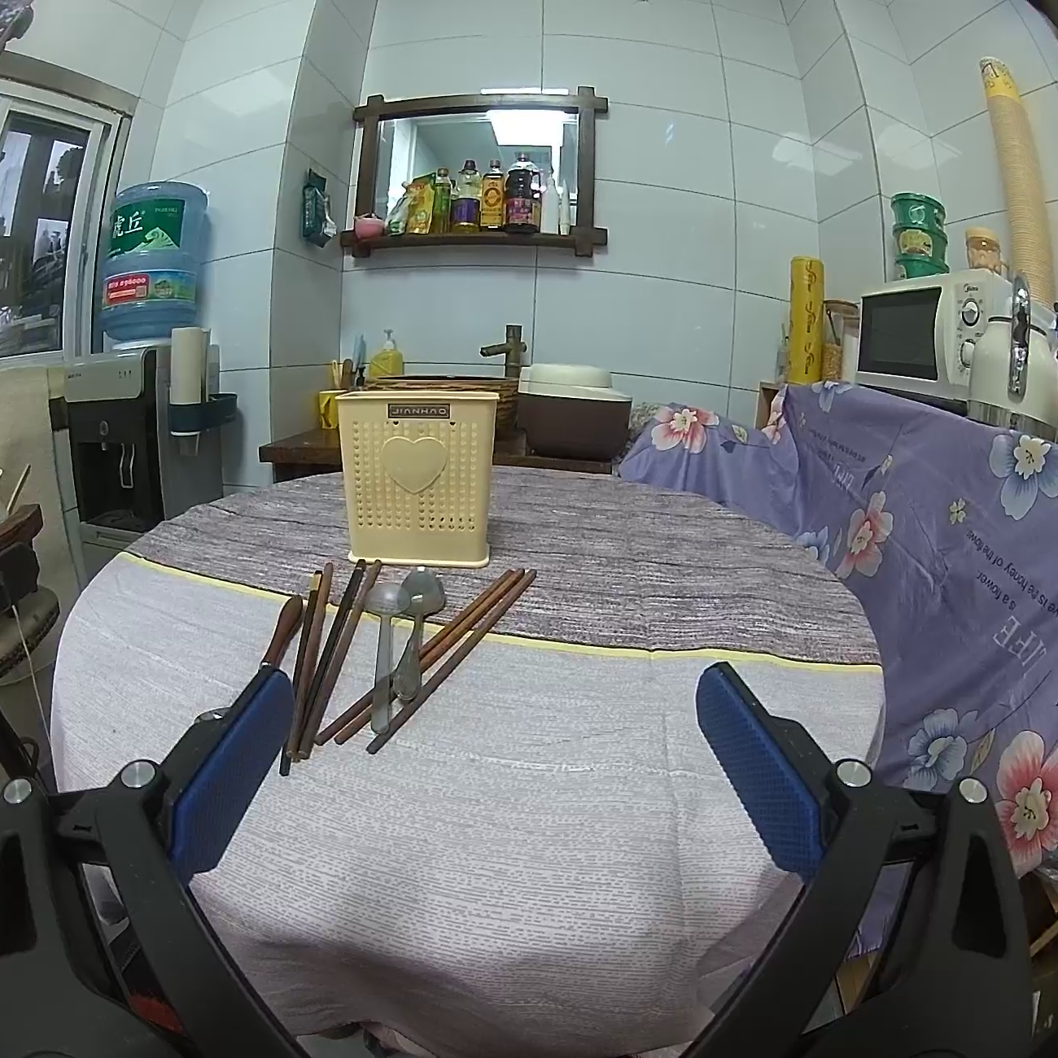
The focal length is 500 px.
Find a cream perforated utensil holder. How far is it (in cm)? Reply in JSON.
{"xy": [417, 481], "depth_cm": 43.1}
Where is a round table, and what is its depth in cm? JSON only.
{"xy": [574, 815], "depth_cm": 19.3}
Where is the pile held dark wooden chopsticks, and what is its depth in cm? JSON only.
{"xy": [330, 652], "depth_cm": 30.9}
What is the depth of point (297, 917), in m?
0.132
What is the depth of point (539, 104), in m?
1.077
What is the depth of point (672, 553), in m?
0.501
